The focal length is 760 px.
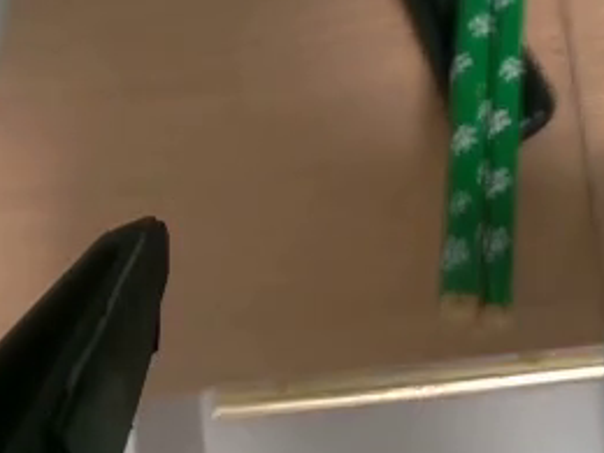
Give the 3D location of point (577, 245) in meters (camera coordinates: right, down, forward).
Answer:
(0.072, 0.005, 0.193)

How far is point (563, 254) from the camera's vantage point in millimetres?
193

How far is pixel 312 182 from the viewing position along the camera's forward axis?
8.02 inches

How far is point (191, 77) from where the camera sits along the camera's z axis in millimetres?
214

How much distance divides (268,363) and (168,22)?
97 mm

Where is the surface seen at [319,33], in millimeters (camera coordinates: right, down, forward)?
(5, -53, 212)

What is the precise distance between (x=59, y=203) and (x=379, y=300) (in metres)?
0.088

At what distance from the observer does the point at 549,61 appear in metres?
0.203

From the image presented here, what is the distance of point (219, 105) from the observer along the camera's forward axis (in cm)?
21.1

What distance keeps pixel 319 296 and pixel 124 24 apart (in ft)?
0.302

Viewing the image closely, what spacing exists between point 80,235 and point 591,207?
0.440ft

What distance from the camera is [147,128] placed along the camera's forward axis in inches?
8.34

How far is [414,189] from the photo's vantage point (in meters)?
0.200

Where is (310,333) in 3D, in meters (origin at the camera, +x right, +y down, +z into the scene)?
(0.003, 0.028, 0.196)

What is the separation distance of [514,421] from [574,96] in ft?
1.355

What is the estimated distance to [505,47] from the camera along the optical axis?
0.187 m

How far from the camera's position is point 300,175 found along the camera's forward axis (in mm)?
205

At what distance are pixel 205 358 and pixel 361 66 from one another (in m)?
0.088
